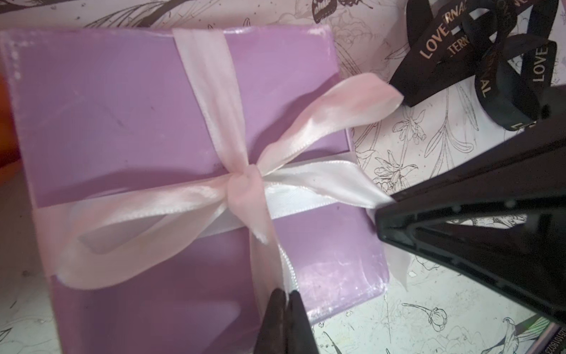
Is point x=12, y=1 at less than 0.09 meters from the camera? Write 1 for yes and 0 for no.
0
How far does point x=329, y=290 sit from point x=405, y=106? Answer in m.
0.192
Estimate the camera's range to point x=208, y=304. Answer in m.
0.093
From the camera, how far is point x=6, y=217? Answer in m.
0.137
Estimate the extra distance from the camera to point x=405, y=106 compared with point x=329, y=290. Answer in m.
0.121
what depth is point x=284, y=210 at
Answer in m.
0.102
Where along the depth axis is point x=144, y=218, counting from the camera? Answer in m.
0.087
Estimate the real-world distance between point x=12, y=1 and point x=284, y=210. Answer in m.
0.202
